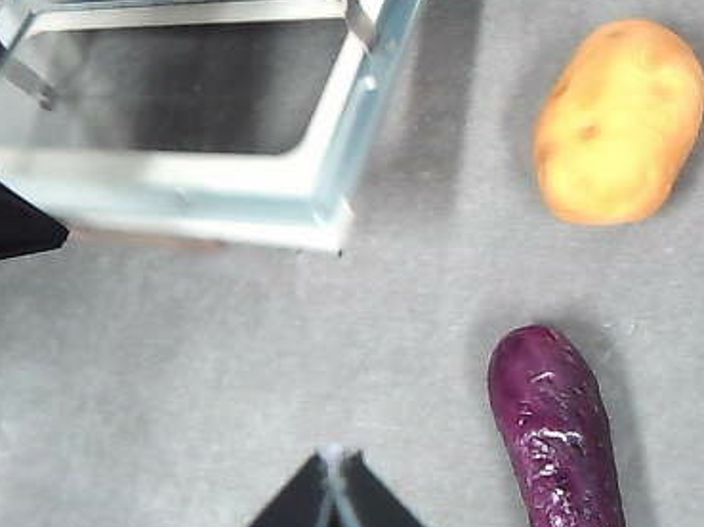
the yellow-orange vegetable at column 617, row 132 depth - 34.7 cm
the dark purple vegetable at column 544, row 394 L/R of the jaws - right
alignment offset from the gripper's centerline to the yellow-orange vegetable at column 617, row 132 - 11.2 cm right, 1.2 cm up
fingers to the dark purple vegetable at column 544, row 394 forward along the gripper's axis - 19.2 cm
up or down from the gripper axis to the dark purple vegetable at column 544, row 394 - down
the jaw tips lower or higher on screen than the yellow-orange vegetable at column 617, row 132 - lower
